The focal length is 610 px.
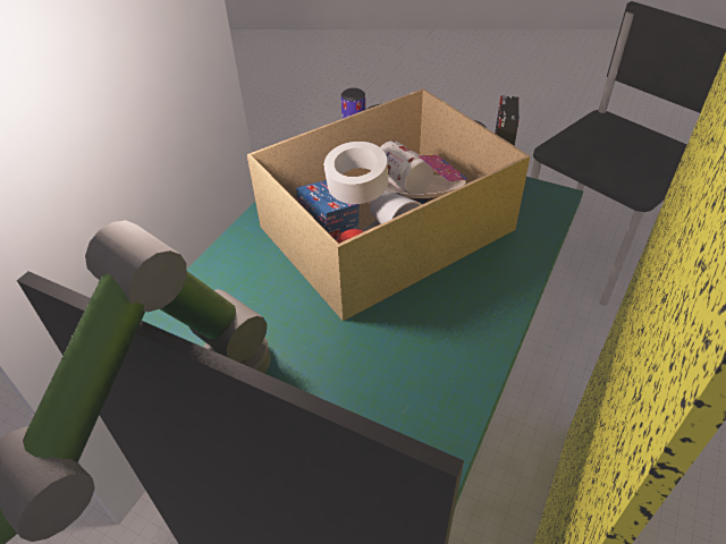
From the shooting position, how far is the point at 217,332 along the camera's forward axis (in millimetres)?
845

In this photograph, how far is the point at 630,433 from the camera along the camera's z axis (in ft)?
2.007

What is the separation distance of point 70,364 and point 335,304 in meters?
0.464

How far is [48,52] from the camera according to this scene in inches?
40.44

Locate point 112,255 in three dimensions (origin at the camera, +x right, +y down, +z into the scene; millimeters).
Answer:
(-279, -18, 676)

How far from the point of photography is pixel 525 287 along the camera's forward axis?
1069mm

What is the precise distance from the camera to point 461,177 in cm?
109.8

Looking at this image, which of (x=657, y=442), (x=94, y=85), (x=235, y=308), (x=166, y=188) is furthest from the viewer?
(x=166, y=188)

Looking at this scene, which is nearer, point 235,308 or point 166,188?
point 235,308

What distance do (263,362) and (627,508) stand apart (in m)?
0.571

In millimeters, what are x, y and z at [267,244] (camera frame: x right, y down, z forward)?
(-184, -53, 1164)

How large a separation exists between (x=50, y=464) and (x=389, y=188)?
750 mm

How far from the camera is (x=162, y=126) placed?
132.8 cm

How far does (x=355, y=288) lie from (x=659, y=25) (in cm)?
157.0

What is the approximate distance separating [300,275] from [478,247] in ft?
1.105

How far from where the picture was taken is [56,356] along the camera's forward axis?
125.7cm

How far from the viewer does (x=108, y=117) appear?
1185mm

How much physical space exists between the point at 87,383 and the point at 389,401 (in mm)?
434

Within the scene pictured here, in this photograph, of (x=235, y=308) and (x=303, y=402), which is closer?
(x=303, y=402)

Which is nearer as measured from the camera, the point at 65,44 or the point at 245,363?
the point at 245,363

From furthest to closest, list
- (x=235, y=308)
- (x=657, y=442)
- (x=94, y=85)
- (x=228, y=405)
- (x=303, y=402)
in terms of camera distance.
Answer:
1. (x=94, y=85)
2. (x=235, y=308)
3. (x=228, y=405)
4. (x=303, y=402)
5. (x=657, y=442)

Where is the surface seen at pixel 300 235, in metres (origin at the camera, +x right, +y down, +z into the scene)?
(-0.106, -0.062, 1.023)

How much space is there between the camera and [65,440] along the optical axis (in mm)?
618
